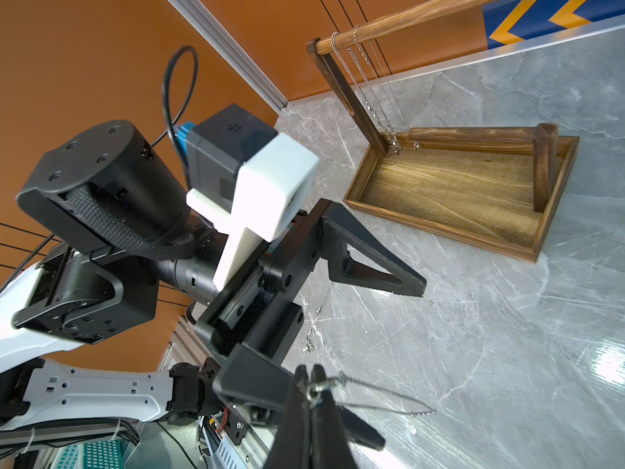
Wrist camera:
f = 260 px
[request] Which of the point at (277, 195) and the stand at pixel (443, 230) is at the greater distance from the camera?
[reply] stand at pixel (443, 230)
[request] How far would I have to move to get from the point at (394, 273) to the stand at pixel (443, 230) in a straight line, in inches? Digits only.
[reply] 9.5
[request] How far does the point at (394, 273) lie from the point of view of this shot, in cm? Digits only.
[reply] 18.7
